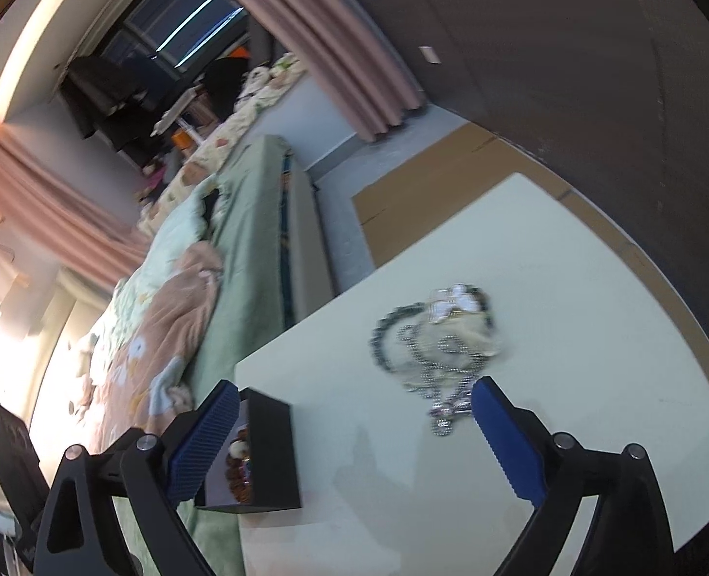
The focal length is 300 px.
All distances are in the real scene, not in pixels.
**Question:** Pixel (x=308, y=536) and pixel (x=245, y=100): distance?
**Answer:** distance from pixel (x=308, y=536) to pixel (x=245, y=100) is roughly 1899 mm

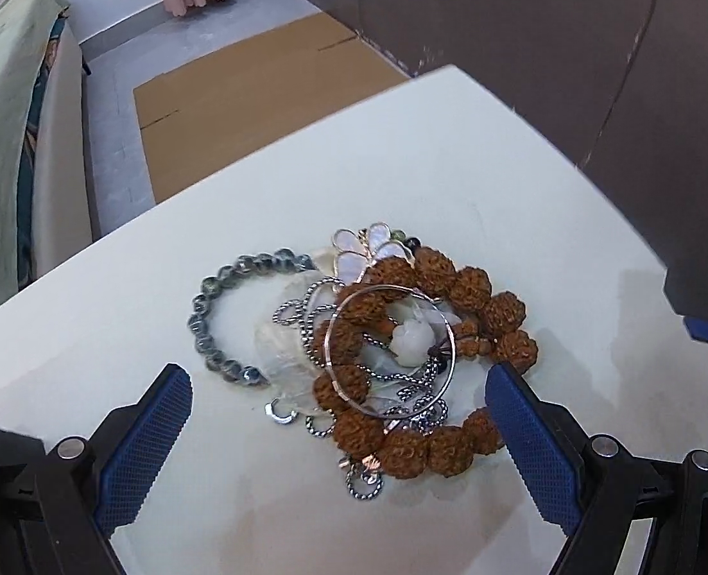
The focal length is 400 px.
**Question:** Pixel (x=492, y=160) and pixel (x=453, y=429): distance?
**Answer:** distance from pixel (x=492, y=160) to pixel (x=453, y=429) is roughly 147 mm

